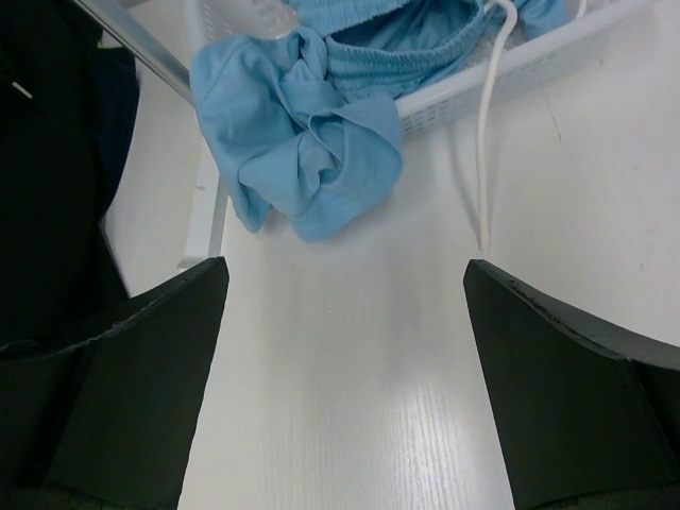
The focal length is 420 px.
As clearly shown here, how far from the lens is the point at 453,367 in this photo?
1.064ft

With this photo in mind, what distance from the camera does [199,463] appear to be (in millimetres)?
354

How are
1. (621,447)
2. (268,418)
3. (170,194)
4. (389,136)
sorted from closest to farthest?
(621,447) < (389,136) < (268,418) < (170,194)

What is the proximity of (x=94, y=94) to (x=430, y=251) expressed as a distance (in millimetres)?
469

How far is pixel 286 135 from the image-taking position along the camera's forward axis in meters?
0.372

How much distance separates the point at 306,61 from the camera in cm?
38.2

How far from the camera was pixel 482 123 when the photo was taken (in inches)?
11.39

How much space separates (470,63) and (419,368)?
0.271 meters

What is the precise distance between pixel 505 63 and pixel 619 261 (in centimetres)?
17.3

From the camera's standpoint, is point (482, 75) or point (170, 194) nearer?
point (482, 75)

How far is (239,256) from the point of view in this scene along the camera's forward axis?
415 mm

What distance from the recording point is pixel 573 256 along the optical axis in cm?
32.8

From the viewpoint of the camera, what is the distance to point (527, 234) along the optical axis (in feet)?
1.127

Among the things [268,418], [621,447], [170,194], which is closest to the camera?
[621,447]

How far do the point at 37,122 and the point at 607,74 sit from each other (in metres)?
0.552

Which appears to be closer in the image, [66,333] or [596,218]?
[66,333]

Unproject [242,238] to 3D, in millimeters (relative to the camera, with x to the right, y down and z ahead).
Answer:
(-104, 8, 422)

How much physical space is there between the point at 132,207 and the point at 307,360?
0.925ft

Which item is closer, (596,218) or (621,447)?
(621,447)

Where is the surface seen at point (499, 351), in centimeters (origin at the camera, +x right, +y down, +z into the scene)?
(4.5, 3.5, 12.0)

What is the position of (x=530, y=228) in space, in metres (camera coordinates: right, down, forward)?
(0.152, -0.001, 0.344)

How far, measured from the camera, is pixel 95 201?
487mm
